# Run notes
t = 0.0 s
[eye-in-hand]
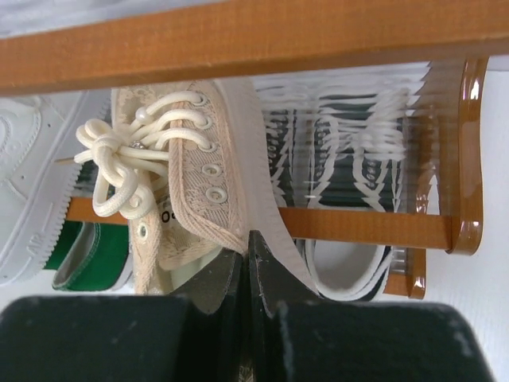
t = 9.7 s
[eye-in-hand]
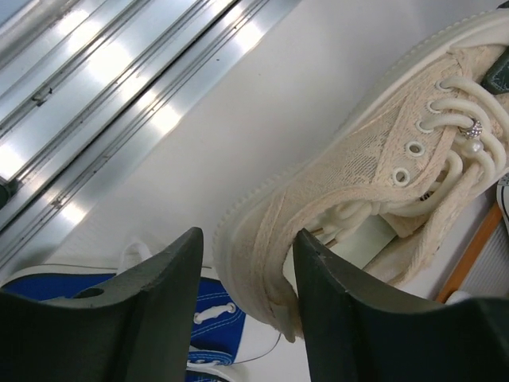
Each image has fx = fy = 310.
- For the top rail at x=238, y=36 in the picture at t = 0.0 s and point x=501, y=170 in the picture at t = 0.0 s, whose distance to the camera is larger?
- Point x=501, y=170 in the picture at t = 0.0 s is more distant.
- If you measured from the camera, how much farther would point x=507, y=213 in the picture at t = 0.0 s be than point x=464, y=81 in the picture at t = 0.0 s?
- Around 5 inches deeper.
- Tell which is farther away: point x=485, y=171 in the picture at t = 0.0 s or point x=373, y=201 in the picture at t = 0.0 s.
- Point x=485, y=171 in the picture at t = 0.0 s lies farther out.
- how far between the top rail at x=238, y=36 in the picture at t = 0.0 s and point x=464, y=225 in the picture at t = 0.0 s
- 6 inches
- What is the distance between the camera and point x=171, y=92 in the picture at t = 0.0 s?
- I'd estimate 6 inches.
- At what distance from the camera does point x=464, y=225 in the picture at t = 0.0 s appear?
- About 7 inches from the camera.
